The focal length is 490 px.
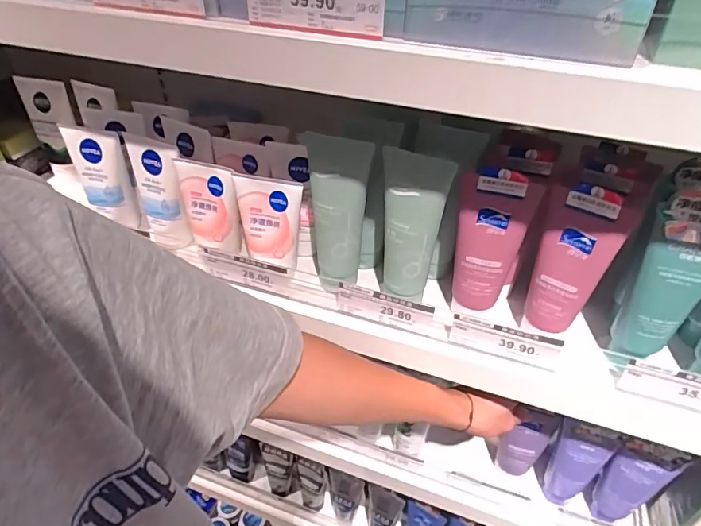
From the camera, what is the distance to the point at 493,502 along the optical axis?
629 mm

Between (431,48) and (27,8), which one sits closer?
(431,48)

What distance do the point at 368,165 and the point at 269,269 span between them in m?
0.16

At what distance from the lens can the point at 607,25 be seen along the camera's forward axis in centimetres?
27.5

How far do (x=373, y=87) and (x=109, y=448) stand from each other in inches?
10.01

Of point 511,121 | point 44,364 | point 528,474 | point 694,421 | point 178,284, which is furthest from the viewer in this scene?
point 528,474

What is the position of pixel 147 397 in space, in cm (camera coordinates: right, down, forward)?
(-10.5, 7.0, 25.1)

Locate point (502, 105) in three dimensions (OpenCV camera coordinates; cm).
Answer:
(9.4, -9.7, 29.9)

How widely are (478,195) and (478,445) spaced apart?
40.6 centimetres

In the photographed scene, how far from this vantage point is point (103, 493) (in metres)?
0.21

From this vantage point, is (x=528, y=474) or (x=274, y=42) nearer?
(x=274, y=42)

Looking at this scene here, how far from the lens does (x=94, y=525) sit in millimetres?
212

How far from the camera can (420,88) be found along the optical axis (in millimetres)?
308

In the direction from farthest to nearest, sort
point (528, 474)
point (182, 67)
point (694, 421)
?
point (528, 474) > point (694, 421) > point (182, 67)

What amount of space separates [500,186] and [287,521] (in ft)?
2.44

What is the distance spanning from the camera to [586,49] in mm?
285

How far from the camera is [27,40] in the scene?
1.331 feet

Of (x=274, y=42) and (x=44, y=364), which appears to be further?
(x=274, y=42)

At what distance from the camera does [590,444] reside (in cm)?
54.7

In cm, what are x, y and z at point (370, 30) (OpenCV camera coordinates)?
(1.3, -15.2, 31.8)

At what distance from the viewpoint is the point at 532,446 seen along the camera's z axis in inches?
23.38

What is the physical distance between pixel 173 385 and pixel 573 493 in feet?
1.77

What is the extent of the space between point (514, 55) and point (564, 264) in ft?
0.66
